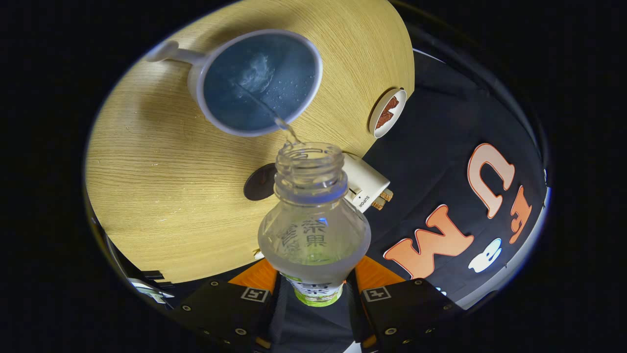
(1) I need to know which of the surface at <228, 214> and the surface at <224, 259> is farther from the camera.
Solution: The surface at <224, 259>.
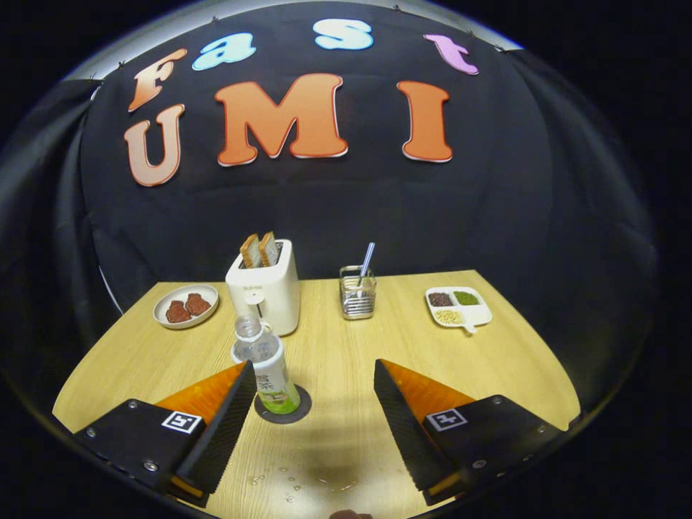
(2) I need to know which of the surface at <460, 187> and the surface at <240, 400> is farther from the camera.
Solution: The surface at <460, 187>.
